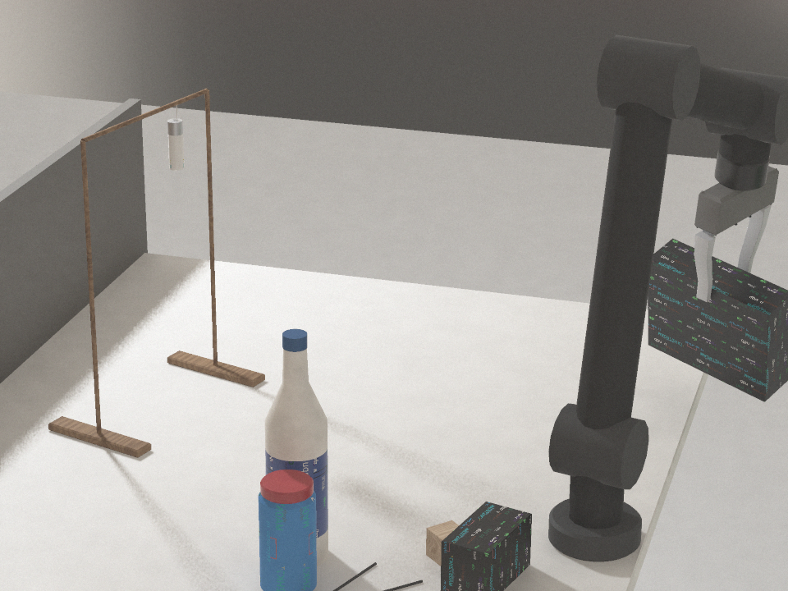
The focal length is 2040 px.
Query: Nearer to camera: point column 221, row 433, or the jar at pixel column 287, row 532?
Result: jar at pixel column 287, row 532
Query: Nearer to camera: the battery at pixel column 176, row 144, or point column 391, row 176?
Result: battery at pixel column 176, row 144
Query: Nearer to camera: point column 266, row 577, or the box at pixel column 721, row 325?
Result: point column 266, row 577
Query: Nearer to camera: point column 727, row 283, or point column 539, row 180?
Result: point column 727, row 283
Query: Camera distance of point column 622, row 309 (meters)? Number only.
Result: 2.46
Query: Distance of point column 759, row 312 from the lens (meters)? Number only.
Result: 2.77
